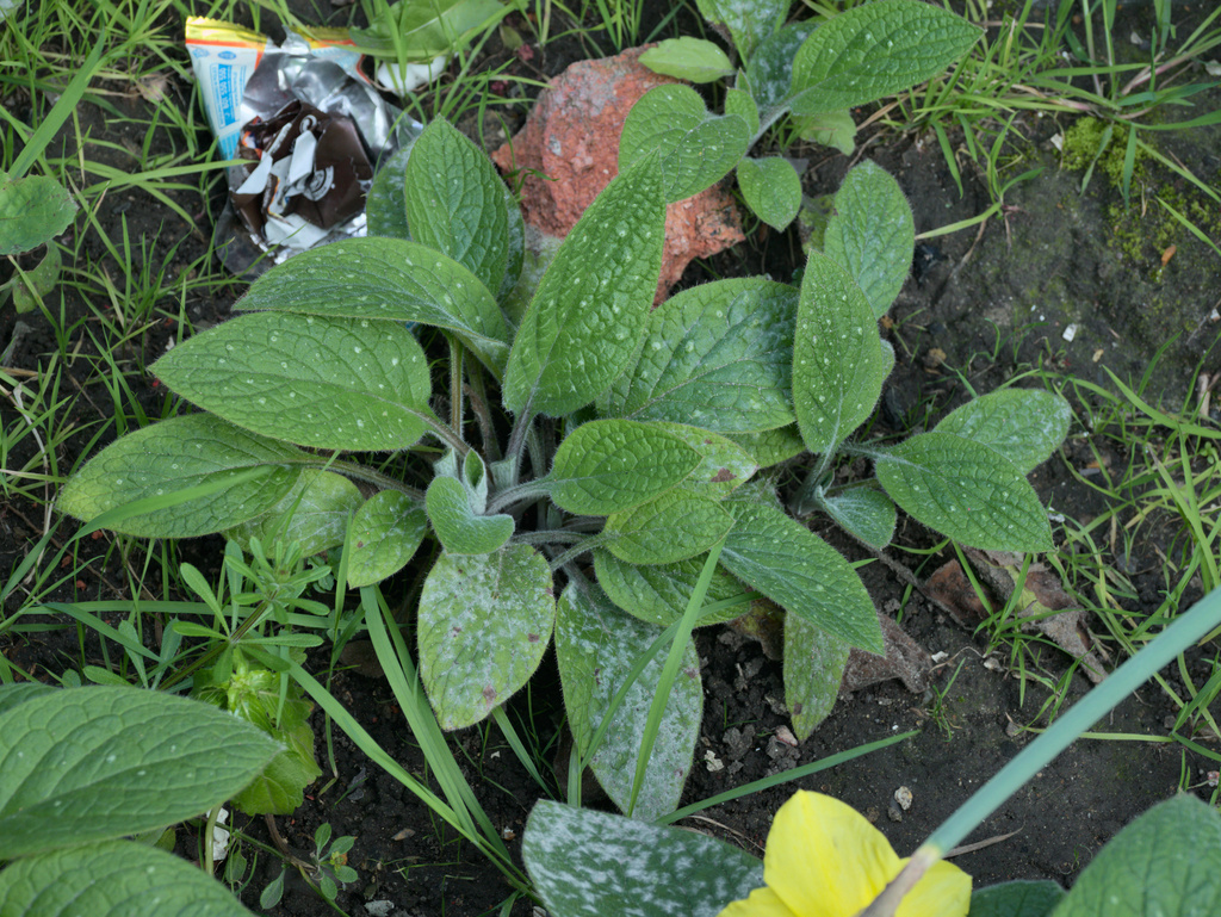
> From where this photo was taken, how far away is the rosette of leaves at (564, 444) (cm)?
37.0 cm.
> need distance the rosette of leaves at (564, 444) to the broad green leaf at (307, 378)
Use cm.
7.9 cm.
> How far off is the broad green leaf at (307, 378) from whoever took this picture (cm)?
35.8 cm.
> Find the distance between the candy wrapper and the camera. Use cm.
45.5 cm.
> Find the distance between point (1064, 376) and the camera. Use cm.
45.6 cm.
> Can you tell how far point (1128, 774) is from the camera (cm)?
40.6 cm.
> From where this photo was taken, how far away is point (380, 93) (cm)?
47.7 cm.
